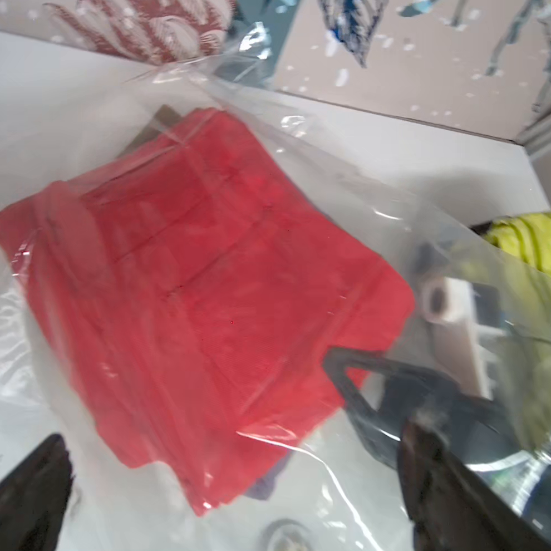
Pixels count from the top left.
Would you need to slide right to line up with the red trousers at column 200, row 284? Answer in JSON.

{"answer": false}

Would the red trousers at column 200, row 284 remain out ahead of the end effector after it moves 6.6 centimeters forward? Answer in JSON.

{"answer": true}

